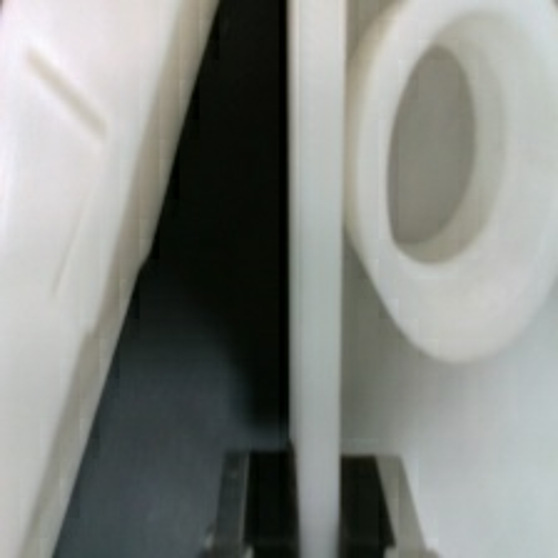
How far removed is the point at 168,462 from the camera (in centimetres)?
10.9

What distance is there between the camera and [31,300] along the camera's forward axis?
0.212ft

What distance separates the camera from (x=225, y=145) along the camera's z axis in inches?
3.86

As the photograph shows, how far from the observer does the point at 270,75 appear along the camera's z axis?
97mm

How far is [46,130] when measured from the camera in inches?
2.40

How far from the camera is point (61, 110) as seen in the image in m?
0.061

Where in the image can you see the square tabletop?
[320, 275]

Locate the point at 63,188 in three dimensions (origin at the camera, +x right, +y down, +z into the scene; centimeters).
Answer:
(-3.5, -0.8, 6.3)

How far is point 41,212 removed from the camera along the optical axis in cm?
6.3

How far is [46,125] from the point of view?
0.061 m

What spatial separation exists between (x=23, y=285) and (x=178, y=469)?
0.182 feet

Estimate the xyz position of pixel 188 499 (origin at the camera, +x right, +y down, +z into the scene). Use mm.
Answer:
(-27, 36, 111)

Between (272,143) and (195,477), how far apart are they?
2.21 inches
